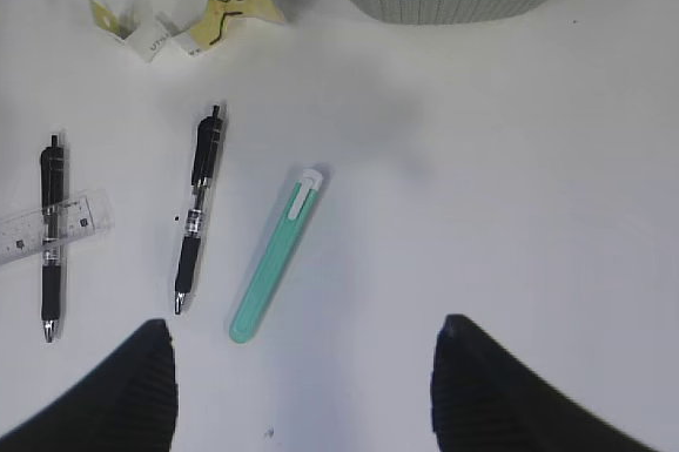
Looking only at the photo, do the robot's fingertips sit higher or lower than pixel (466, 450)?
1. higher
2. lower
1

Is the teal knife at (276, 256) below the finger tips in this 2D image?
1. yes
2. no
2

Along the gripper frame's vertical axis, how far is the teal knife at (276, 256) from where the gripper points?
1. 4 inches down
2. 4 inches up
1

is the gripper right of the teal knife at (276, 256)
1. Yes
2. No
1

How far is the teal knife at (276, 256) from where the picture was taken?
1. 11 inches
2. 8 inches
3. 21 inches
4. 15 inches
4

